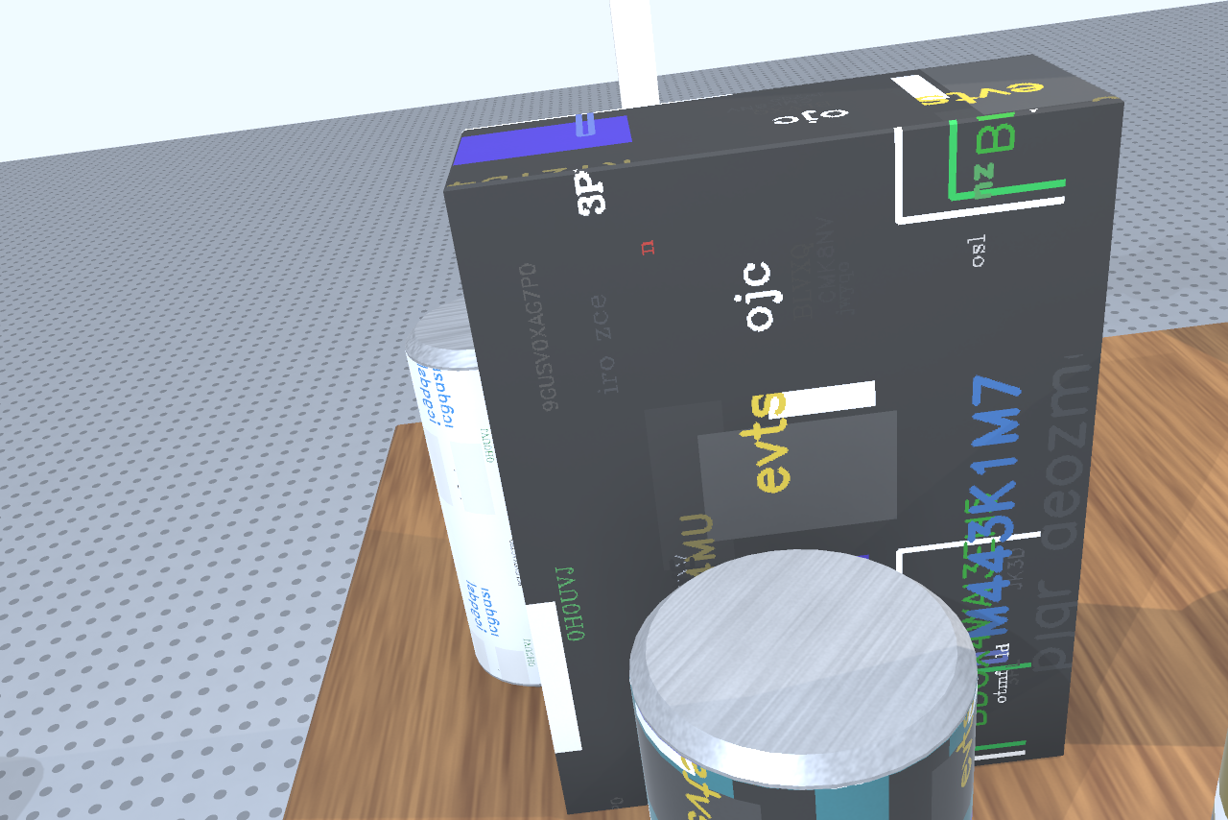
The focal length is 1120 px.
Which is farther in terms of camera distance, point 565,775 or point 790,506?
point 565,775

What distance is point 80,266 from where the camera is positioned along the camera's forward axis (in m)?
3.348

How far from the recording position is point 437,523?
50.2 centimetres

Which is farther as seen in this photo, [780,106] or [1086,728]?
[1086,728]

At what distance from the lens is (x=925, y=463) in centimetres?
29.1

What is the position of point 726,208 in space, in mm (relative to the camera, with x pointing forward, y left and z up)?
(257, -26, 46)

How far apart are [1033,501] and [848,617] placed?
0.274ft

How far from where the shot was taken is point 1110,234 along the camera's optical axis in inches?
10.38

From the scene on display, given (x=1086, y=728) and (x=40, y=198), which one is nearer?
(x=1086, y=728)

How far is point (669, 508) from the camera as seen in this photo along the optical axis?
0.966 feet

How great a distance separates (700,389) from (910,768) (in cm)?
10.4

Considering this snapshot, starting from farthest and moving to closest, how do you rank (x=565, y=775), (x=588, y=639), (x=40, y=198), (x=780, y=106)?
(x=40, y=198)
(x=565, y=775)
(x=588, y=639)
(x=780, y=106)

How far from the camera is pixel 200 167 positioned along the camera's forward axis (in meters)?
4.266

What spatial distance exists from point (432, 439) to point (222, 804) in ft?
3.891

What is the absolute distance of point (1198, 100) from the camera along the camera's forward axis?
11.320 ft

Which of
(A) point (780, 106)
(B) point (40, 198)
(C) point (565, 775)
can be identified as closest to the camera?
(A) point (780, 106)

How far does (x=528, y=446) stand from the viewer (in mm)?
284

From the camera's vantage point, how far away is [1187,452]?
48.0 cm

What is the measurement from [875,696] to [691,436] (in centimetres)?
8.6

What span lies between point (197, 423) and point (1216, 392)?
2.116 metres

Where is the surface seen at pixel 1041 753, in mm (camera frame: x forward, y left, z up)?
(342, -131, -105)

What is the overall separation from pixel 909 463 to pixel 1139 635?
6.10 inches

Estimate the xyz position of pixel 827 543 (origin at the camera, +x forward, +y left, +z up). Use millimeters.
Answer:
(302, -58, -36)
